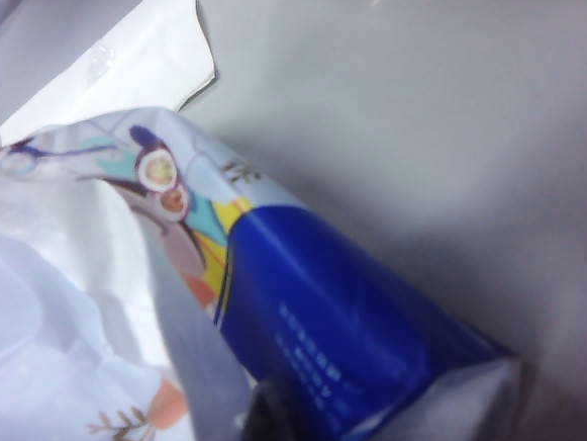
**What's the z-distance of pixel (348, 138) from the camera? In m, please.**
0.154

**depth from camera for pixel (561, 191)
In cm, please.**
11.4

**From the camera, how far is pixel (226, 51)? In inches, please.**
8.2

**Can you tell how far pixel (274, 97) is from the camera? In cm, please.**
18.1

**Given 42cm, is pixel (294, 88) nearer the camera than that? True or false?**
True.

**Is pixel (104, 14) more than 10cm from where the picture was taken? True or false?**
True.

